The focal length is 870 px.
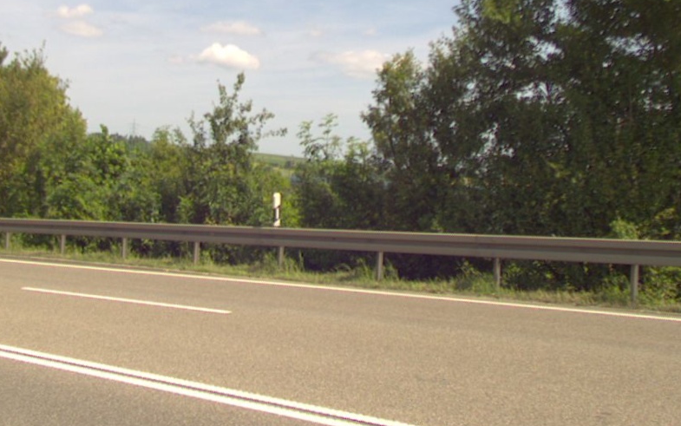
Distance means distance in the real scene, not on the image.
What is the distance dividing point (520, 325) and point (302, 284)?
501 centimetres

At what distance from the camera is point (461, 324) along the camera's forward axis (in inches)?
390

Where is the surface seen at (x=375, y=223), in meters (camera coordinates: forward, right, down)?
(17.12, 0.64, 0.19)

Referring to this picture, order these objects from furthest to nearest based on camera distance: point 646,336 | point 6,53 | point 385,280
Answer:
1. point 6,53
2. point 385,280
3. point 646,336

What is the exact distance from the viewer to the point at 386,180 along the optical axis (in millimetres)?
17203

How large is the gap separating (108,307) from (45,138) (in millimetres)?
13143

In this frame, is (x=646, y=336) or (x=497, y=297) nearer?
(x=646, y=336)

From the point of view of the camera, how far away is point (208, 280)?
14.5 metres

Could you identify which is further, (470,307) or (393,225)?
(393,225)

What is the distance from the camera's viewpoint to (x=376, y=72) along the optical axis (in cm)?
1747

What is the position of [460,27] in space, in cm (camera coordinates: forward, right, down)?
(1642, 219, -336)

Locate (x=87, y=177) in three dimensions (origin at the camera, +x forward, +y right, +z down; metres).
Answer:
(22.02, -6.62, -0.90)

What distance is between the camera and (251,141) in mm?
20330

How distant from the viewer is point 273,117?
63.7 feet

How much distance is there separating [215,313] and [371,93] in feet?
27.1

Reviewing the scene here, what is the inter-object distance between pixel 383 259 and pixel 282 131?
5347 millimetres

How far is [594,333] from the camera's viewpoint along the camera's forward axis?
9.38 m

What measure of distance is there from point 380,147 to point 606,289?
277 inches

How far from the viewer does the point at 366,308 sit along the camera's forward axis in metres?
11.2

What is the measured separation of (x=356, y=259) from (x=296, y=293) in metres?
4.02

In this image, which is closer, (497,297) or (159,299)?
(159,299)

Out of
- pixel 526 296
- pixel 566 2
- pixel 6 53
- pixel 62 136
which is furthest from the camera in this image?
pixel 6 53

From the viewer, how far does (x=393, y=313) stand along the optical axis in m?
10.8
